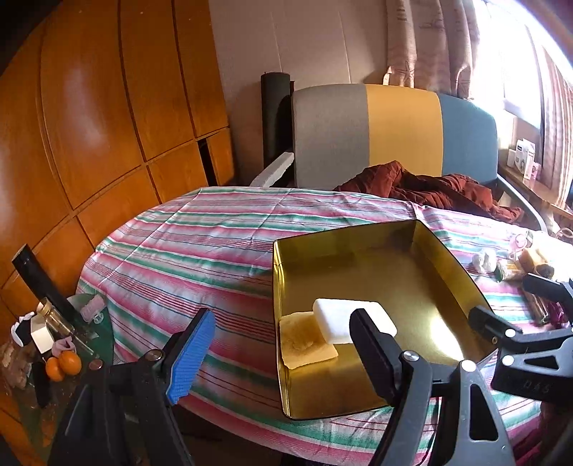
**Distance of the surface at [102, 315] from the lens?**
~33.3 centimetres

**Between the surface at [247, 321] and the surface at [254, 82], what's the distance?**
~139.7 centimetres

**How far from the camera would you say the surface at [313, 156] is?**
~102.5 centimetres

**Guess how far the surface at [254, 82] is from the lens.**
~108.0 centimetres

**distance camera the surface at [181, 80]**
~79.4 centimetres

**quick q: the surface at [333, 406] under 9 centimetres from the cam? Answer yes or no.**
no

